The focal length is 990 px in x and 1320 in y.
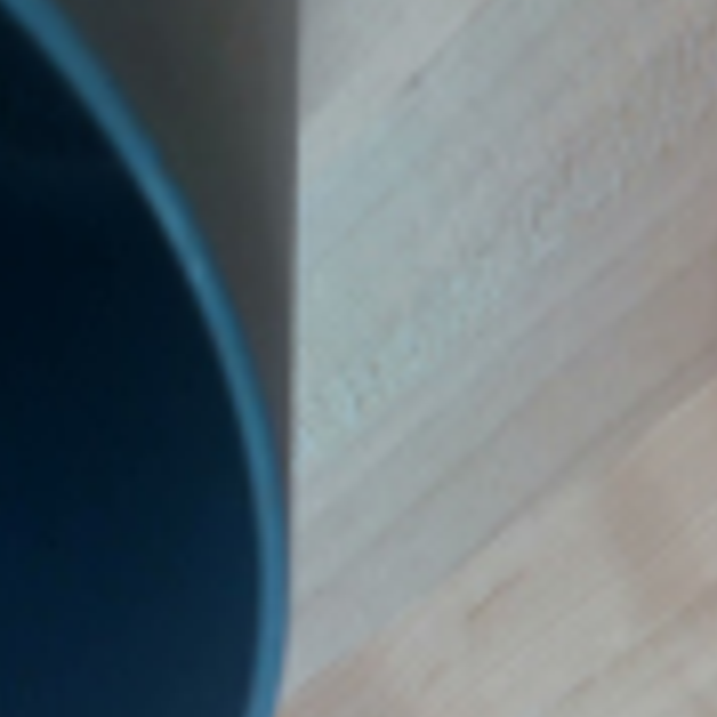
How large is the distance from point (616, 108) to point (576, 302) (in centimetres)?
2.8

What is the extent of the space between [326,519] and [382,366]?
3.1 centimetres

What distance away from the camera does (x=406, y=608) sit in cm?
21.6

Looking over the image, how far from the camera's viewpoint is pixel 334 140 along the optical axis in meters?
0.169

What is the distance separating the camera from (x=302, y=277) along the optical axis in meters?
0.181

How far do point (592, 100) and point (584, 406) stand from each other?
4.7 centimetres

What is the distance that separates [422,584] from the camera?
0.699 feet

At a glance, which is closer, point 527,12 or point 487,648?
point 527,12

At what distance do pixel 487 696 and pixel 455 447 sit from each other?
2.16 inches

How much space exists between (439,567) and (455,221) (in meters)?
0.062

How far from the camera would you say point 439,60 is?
163mm

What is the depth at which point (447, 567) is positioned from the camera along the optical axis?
21.1 cm

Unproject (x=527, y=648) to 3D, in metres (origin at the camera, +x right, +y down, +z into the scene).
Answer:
(0.037, 0.048, 0.221)

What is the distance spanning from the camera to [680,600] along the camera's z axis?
214 millimetres

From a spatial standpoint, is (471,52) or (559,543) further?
(559,543)

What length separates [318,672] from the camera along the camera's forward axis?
225mm

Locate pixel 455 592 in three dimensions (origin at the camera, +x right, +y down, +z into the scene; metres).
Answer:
(0.021, 0.037, 0.214)

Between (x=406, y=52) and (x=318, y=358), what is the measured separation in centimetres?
4.8

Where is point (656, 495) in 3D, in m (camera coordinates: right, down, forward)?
(0.059, 0.020, 0.202)

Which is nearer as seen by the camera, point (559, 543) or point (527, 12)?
point (527, 12)

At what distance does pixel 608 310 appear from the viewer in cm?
18.4
